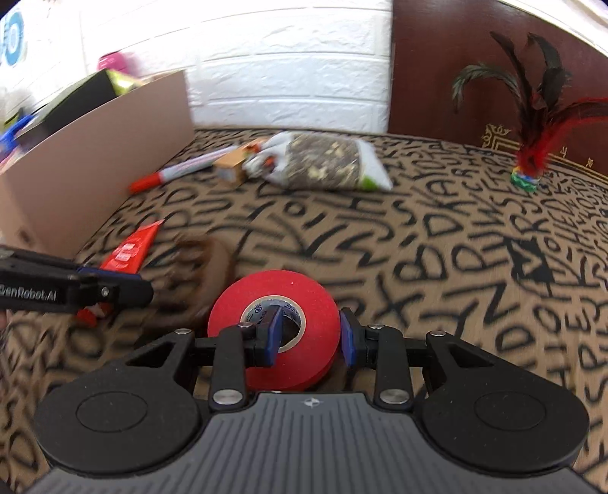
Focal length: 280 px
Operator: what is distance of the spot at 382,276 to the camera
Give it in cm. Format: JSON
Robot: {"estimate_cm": 19.3}
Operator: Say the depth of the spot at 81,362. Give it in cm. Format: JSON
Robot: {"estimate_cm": 13.3}
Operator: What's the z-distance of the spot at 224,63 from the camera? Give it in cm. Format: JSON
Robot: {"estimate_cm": 39.6}
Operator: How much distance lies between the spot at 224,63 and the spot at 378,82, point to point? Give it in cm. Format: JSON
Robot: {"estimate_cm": 25.9}
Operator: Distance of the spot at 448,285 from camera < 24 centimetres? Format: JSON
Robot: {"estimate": true}
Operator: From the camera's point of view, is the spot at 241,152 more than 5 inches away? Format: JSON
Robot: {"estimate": true}
